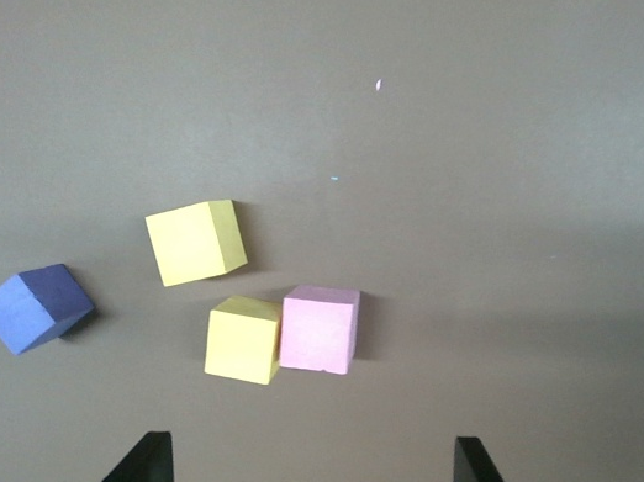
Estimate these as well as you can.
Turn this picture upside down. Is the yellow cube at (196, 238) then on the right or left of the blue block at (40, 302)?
left
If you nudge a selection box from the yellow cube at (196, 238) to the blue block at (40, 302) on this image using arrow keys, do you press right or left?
left
